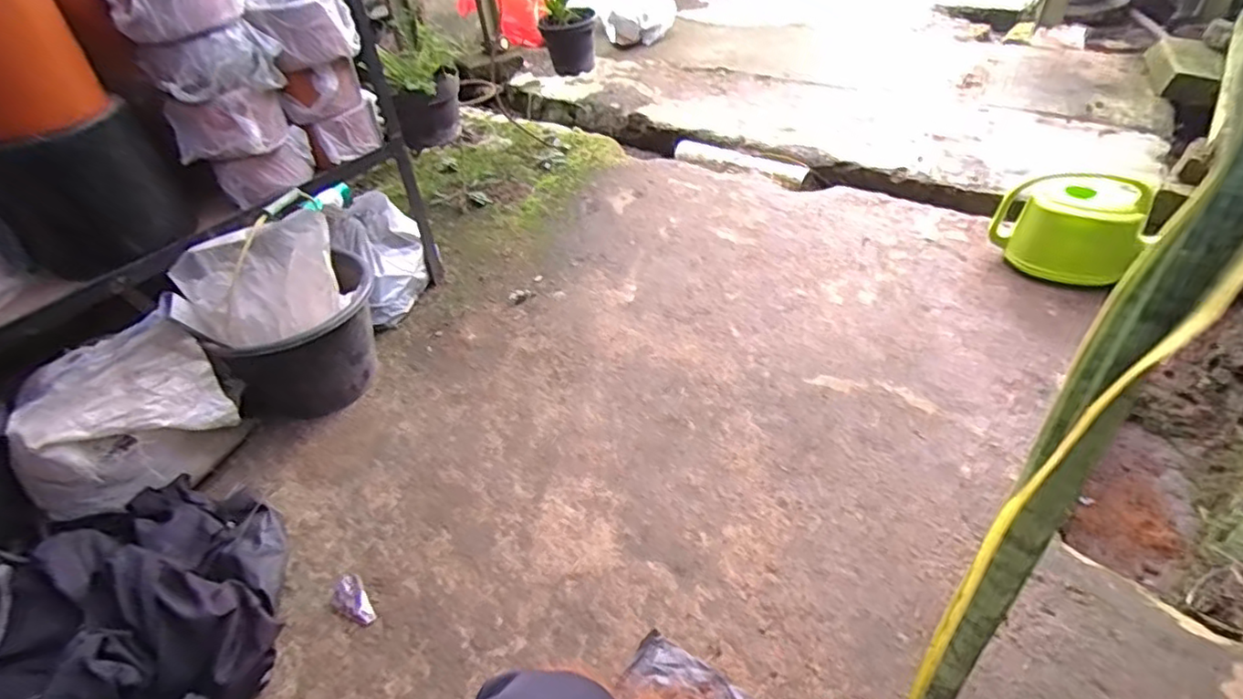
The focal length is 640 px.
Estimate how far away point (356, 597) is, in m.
0.827
